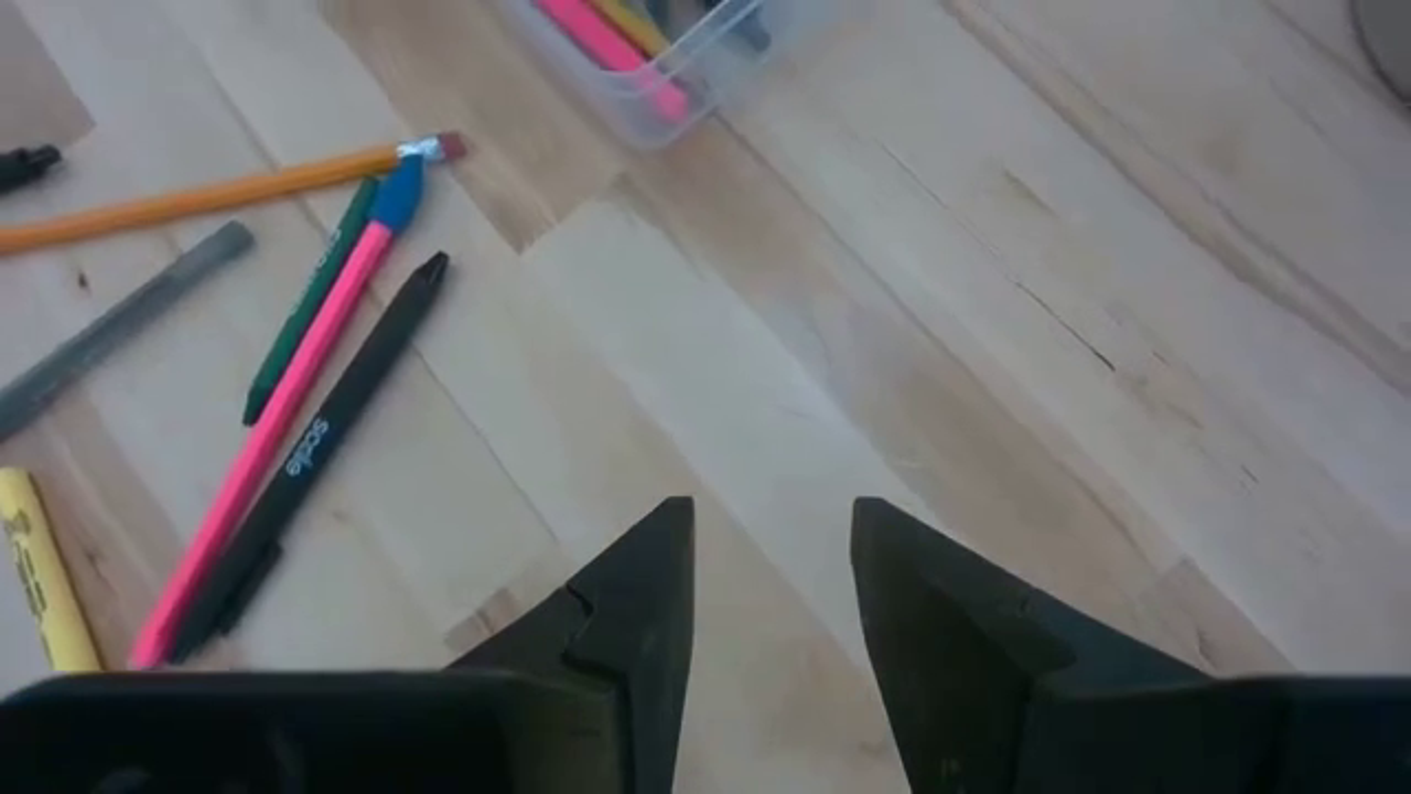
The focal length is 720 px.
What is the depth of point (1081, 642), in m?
0.06
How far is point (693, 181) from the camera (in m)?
0.23
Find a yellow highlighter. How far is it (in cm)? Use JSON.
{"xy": [51, 596], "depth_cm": 21.5}
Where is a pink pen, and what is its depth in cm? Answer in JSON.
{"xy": [600, 36], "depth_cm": 23.2}
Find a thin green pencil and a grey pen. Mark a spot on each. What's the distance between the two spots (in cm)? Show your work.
Thin green pencil: at (356, 219), depth ≈ 23.2 cm
Grey pen: at (40, 384), depth ≈ 23.6 cm
Offset in the image plane ≈ 12.0 cm
Depth offset = 23.6 - 23.2 = 0.4 cm
Straight-line distance = √(offset in the image plane² + depth offset²) = √(12.0² + 0.4²) = 12.0 cm
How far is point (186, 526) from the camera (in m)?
0.22
